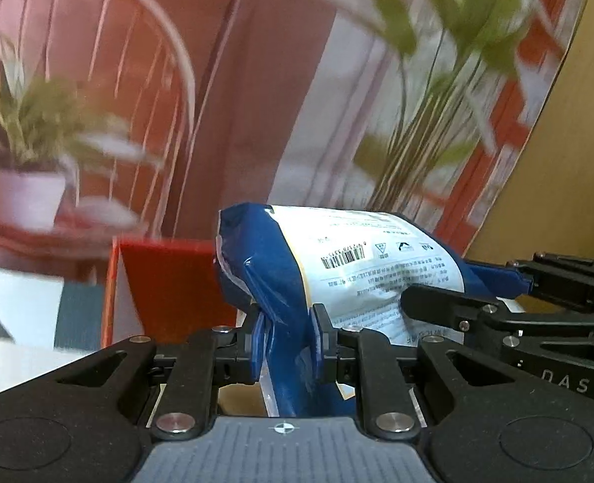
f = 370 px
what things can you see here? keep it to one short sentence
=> a blue and white packet, a black gripper, another black gripper on the right, a red box, and a backdrop with plants and a chair.
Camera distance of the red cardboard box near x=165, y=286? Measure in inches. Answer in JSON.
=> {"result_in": 10.7}
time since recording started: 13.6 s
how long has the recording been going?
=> 13.6 seconds
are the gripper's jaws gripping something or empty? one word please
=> gripping
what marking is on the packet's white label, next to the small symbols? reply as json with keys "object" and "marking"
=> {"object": "packet label", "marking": "barcode"}
